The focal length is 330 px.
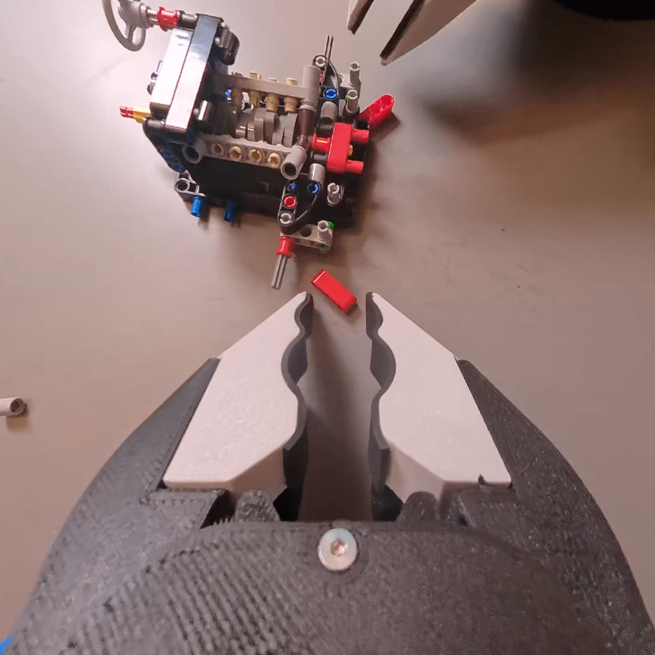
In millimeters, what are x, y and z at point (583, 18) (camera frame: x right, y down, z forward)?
(156, -188, 192)

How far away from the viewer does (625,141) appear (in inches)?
7.02

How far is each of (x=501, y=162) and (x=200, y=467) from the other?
201 mm

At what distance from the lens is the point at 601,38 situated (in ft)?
0.622

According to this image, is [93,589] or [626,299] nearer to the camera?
[93,589]

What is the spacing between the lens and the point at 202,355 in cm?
15.4

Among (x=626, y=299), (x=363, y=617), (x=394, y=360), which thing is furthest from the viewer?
(x=626, y=299)

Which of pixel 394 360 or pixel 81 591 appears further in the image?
pixel 394 360

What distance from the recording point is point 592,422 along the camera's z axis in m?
0.152

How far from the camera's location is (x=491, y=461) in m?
0.066

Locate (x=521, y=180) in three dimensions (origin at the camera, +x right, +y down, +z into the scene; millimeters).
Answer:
(106, -80, 173)

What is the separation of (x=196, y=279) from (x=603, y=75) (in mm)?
260

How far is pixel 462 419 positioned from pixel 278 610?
5.2cm

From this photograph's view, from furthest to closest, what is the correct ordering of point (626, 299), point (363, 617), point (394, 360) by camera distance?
point (626, 299) > point (394, 360) > point (363, 617)

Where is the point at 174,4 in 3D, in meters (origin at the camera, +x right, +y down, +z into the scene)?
(-0.085, -0.181, 0.186)

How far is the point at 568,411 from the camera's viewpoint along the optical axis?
15.2cm

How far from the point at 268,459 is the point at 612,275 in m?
0.196

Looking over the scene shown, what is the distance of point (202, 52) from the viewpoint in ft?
0.416

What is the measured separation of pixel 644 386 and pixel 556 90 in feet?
0.560

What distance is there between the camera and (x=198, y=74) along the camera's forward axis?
0.125 meters

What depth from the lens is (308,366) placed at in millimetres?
154

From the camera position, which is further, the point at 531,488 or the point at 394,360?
the point at 394,360

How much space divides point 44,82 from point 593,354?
314 mm
